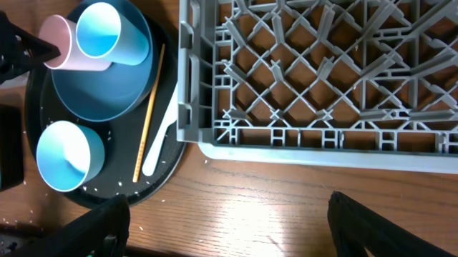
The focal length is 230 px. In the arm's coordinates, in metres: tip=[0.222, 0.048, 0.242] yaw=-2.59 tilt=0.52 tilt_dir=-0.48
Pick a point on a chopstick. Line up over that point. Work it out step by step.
Chopstick: pixel (162, 49)
Going straight down, the gripper lands at: (274, 156)
Offset right in the picture ~ -0.183 m
Offset up in the picture ~ 0.167 m
Picture right, in the arm's axes = (cos(yaw), sin(yaw)) = (cos(-2.59), sin(-2.59)) = (-0.852, -0.524)
Picture up, in the arm's axes = (-sin(yaw), cos(yaw)) = (0.524, -0.852)
Move = offset right * picture right + offset up * picture up = -0.183 * (-0.852, -0.524) + 0.167 * (0.524, -0.852) = (0.243, -0.046) m
New position = tip + move = (0.222, 0.048) + (0.243, -0.046) = (0.465, 0.002) m
Distance to move = sqrt(0.243**2 + (-0.046)**2) = 0.247 m
Lined up before moving (within 0.02 m)? 0.247 >= 0.02, so no
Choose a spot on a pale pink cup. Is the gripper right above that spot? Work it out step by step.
Pale pink cup: pixel (58, 31)
Going straight down, the gripper lands at: (274, 156)
Offset right in the picture ~ -0.314 m
Offset up in the picture ~ 0.182 m
Picture right, in the arm's axes = (cos(yaw), sin(yaw)) = (cos(-2.59), sin(-2.59)) = (-0.852, -0.524)
Picture up, in the arm's axes = (-sin(yaw), cos(yaw)) = (0.524, -0.852)
Move = offset right * picture right + offset up * picture up = -0.314 * (-0.852, -0.524) + 0.182 * (0.524, -0.852) = (0.363, 0.009) m
New position = tip + move = (0.222, 0.048) + (0.363, 0.009) = (0.585, 0.057) m
Distance to move = sqrt(0.363**2 + 0.009**2) = 0.363 m
Lined up (within 0.02 m)? 0.363 >= 0.02, so no
